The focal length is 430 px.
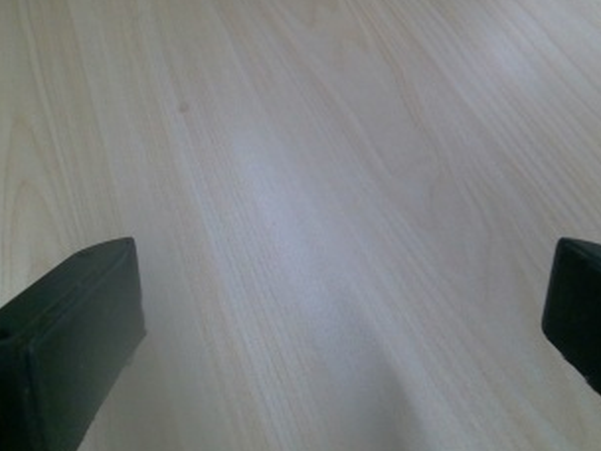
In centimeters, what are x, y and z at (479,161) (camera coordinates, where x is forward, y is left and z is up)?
(21.0, -8.8, 3.2)

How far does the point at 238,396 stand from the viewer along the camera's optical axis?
0.515 ft

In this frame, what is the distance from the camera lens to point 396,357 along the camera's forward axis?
165mm

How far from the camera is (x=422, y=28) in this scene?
255mm

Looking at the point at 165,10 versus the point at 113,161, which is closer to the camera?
the point at 113,161

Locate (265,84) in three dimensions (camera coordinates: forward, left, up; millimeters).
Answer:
(230, 19, 76)

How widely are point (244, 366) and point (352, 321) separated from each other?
1.80 inches

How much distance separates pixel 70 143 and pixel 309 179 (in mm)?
118

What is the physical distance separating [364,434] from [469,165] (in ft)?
0.433

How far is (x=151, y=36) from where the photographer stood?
246 millimetres

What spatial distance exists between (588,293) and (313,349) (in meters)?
0.103

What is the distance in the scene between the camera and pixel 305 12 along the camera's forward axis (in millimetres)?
260

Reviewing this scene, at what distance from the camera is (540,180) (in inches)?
8.09

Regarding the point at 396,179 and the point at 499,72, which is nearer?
the point at 396,179

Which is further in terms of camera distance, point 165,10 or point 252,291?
point 165,10

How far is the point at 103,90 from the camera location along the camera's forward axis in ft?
0.742

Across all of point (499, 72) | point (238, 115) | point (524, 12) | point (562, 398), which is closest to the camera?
point (562, 398)

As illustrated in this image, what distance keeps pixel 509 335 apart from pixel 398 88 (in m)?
0.137

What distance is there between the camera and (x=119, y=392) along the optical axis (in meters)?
0.156

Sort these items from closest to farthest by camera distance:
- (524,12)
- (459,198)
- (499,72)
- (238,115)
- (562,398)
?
(562,398) < (459,198) < (238,115) < (499,72) < (524,12)

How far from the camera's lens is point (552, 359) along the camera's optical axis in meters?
0.166

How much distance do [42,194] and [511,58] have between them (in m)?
0.257

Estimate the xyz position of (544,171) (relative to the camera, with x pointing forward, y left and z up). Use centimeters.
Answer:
(20.8, -11.9, 2.7)
